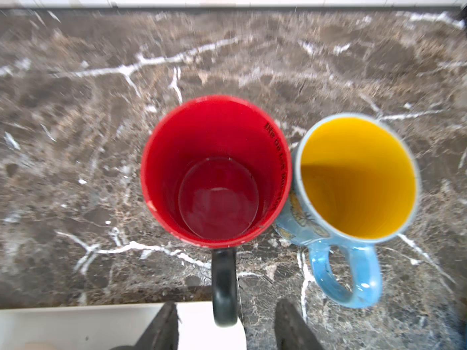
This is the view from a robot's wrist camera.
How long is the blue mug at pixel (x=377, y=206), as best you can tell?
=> Around 14.1 cm
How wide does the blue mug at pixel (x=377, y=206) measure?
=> Around 7.4 cm
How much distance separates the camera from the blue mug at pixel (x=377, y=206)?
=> Around 17.6 cm
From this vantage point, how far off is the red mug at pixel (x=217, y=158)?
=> Around 26.0 cm
